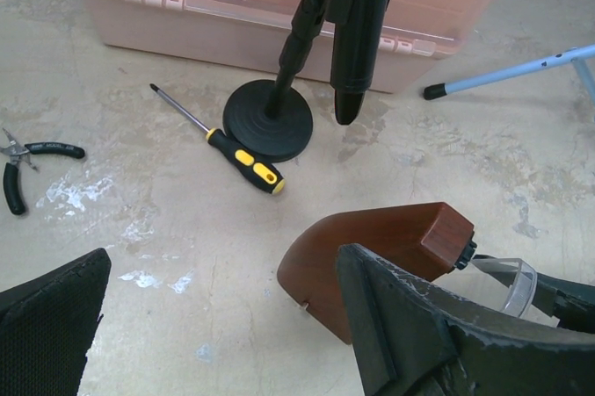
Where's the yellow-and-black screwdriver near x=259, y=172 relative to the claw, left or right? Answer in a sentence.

Measured against the claw, the yellow-and-black screwdriver near x=259, y=172 lies right.

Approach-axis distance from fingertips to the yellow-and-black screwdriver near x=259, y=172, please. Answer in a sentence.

The forward distance from the fingertips along the gripper's pointing direction to the yellow-and-black screwdriver near x=259, y=172 is 20.6 centimeters.

